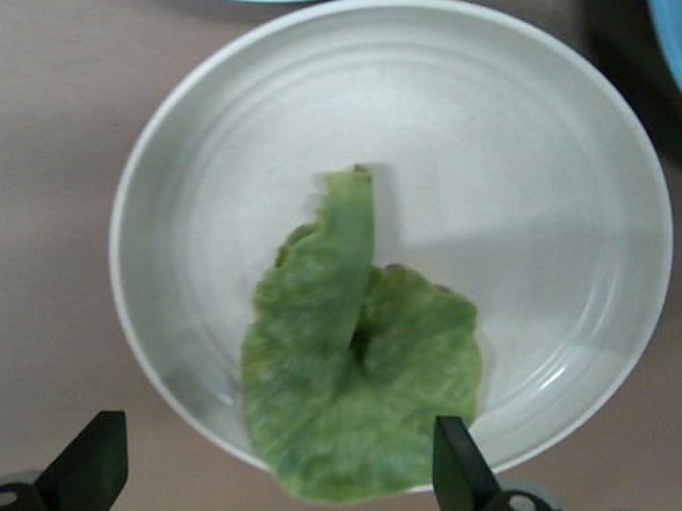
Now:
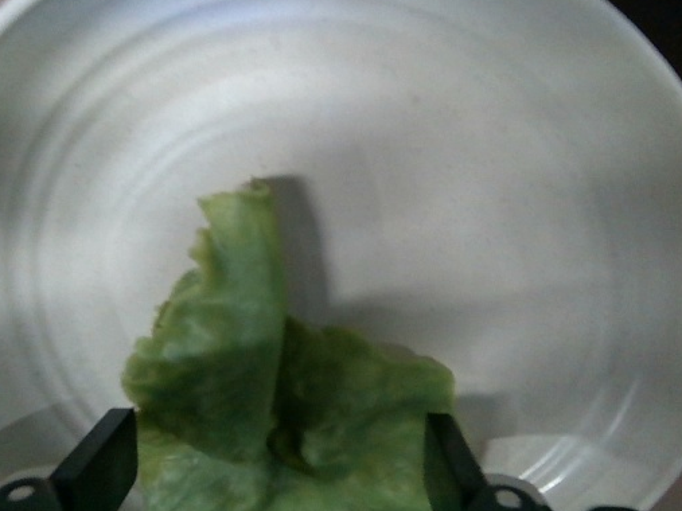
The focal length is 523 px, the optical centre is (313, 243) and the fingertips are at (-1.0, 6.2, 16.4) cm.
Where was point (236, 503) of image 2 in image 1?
[314, 396]
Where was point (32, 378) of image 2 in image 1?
[173, 299]
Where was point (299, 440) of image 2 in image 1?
[363, 352]
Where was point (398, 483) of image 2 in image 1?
[431, 388]
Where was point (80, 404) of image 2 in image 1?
[202, 319]
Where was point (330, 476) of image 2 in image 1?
[381, 382]
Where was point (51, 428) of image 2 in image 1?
[181, 336]
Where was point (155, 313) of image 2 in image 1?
[275, 253]
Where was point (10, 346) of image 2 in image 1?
[161, 273]
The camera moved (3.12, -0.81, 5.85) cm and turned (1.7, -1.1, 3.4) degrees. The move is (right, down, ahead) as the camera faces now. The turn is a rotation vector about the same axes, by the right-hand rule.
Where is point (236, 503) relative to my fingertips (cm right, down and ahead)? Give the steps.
In image 1: (314, 396)
Lens distortion: small
With the camera's turn undone = (314, 396) rotated by (-1.7, 1.1, -3.4) degrees = (334, 412)
Parallax in x = 334 - 236 = 98 px
Pixels from centre = 334 - 313 = 21 px
Depth = (focal length · move right - pixels from centre · move ahead) / parallax = (523 · 3.12 - 21 · 5.85) / 98 = (1631.76 - 122.85) / 98 = 1508.91 / 98 = 15.4 cm
Right of the camera = (x - centre x) · depth / focal length = (236 - 313) · 15.4 / 523 = -2.3 cm
Down from the camera = (y - centre y) · depth / focal length = (503 - 243) · 15.4 / 523 = 7.7 cm
From the fingertips = (right, down, depth) - fingertips = (-2.3, 7.7, 15.4) - (-1.0, 6.2, 16.4) = (-1.3, 1.5, -1.0) cm
Would the fingertips close on that exact spot? maybe
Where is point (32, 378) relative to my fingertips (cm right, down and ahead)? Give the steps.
In image 1: (173, 299)
Lens distortion: small
With the camera's turn undone = (173, 299) rotated by (-1.7, 1.1, -3.4) degrees = (187, 322)
Parallax in x = 187 - 32 = 155 px
Pixels from centre = 187 - 313 = -126 px
Depth = (focal length · move right - pixels from centre · move ahead) / parallax = (523 · 3.12 - (-126) · 5.85) / 155 = (1631.76 - (-737.1)) / 155 = 2368.86 / 155 = 15.3 cm
Right of the camera = (x - centre x) · depth / focal length = (32 - 313) · 15.3 / 523 = -8.2 cm
Down from the camera = (y - centre y) · depth / focal length = (378 - 243) · 15.3 / 523 = 3.9 cm
From the fingertips = (right, down, depth) - fingertips = (-8.2, 3.9, 15.3) - (-1.0, 6.2, 16.4) = (-7.2, -2.3, -1.1) cm
Would the fingertips close on that exact spot? no
